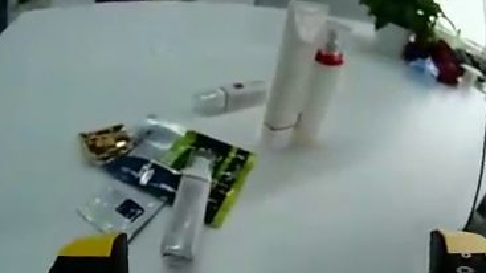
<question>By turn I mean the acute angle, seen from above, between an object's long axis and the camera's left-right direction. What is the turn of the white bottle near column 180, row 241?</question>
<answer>Approximately 87 degrees</answer>
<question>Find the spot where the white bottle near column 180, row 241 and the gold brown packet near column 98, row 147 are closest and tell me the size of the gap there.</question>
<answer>Approximately 8 centimeters</answer>
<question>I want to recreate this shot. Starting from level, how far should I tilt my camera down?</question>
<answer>Approximately 36 degrees</answer>
